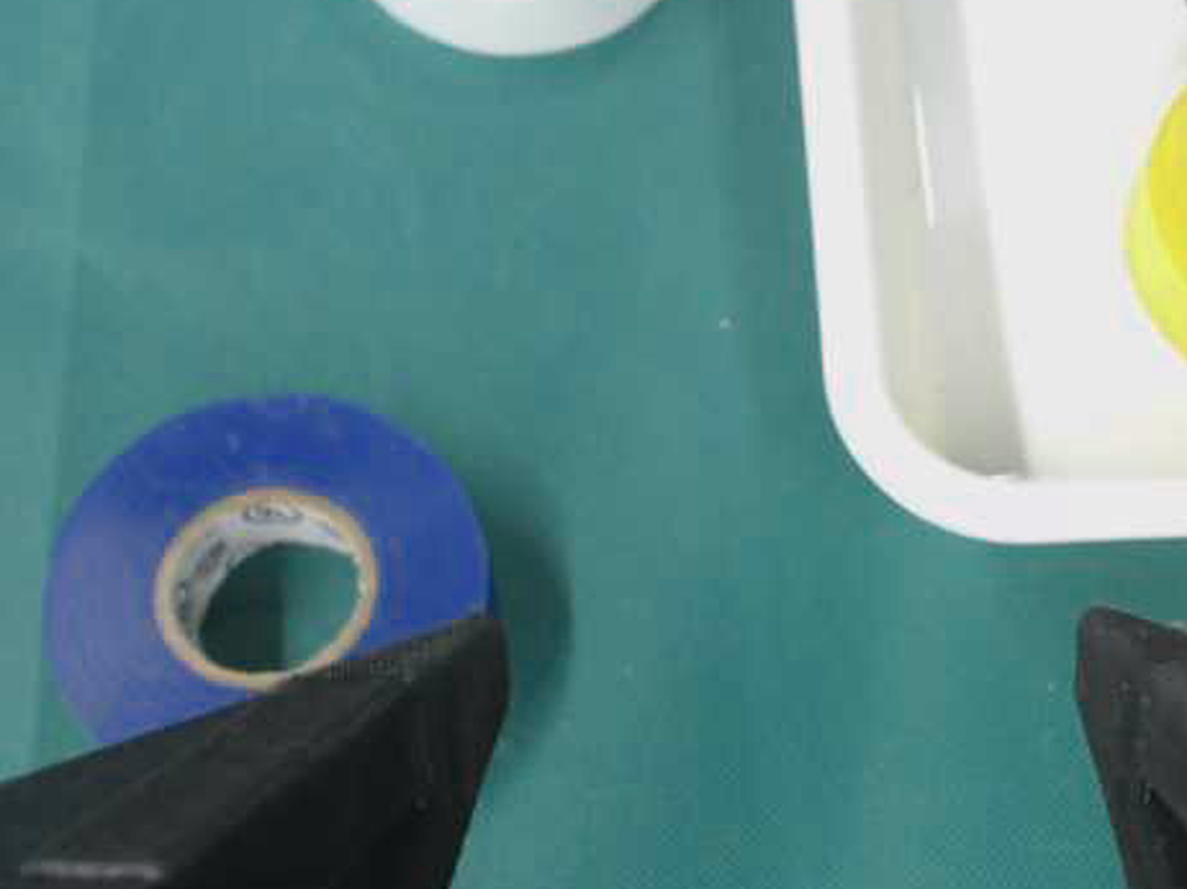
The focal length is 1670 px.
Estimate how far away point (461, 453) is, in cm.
31.7
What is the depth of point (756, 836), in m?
0.29
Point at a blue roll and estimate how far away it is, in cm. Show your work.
Location: (242, 476)
Opposite edges: (48, 618), (448, 470)
Apparent span = √((448 - 48)² + (618 - 470)²) = 427 px
Physical span ≈ 7.2 cm
Depth = focal length · physical span / apparent span = 1670 · 7.2 / 427 = 28.2 cm
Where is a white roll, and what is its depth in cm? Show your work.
Location: (476, 6)
Opposite edges: (386, 8), (648, 8)
Apparent span = 648 - 386 = 262 px
Physical span ≈ 5.5 cm
Depth = focal length · physical span / apparent span = 1670 · 5.5 / 262 = 35.1 cm
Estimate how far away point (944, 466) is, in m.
0.28
